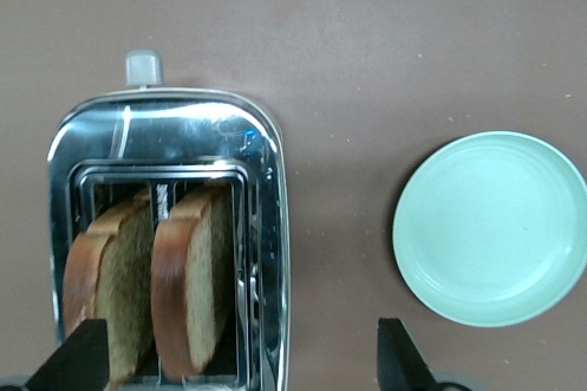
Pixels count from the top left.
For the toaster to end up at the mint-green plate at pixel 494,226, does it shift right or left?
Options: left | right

right

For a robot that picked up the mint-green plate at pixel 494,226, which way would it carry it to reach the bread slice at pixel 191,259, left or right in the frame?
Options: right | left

left

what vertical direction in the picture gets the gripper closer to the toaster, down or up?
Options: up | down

up

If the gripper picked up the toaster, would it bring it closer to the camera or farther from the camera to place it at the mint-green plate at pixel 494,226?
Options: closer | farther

farther

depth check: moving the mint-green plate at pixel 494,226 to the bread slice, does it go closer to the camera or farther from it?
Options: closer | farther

closer

